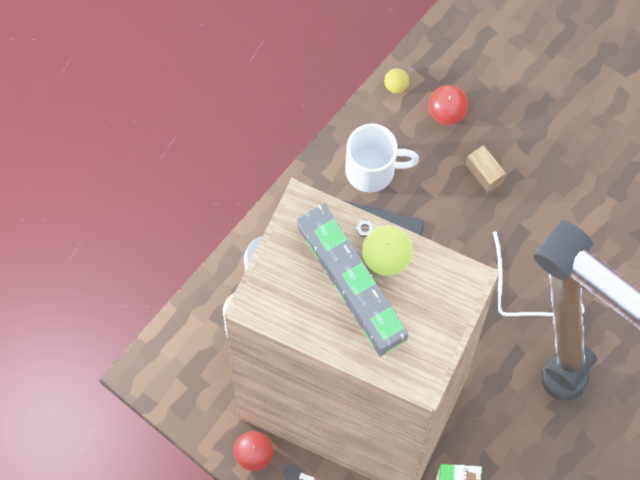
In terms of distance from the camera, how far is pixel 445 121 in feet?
11.772

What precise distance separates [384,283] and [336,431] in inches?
16.06

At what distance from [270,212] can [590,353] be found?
0.565m

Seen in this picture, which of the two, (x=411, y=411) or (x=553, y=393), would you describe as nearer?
(x=411, y=411)

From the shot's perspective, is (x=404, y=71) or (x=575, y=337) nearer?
(x=575, y=337)

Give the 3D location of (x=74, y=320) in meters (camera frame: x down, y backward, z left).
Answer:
(0.159, -4.429, 0.485)

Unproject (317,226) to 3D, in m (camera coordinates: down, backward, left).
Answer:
(-0.017, -2.885, 0.003)

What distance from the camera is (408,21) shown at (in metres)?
4.616

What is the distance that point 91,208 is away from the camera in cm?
449.6

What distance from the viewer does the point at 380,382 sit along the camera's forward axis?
9.408 feet

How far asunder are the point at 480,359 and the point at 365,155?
0.380m

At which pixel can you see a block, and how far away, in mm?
[485, 168], 3558 mm

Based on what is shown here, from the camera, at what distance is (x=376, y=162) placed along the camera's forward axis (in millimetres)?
3601

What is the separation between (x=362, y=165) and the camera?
3.599m

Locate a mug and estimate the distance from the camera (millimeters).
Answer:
(374, 158), 3603 millimeters

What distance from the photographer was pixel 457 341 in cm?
288.4

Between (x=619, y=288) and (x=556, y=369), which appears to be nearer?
(x=619, y=288)

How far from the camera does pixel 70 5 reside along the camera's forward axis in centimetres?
462.0

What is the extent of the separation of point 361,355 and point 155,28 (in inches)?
73.49
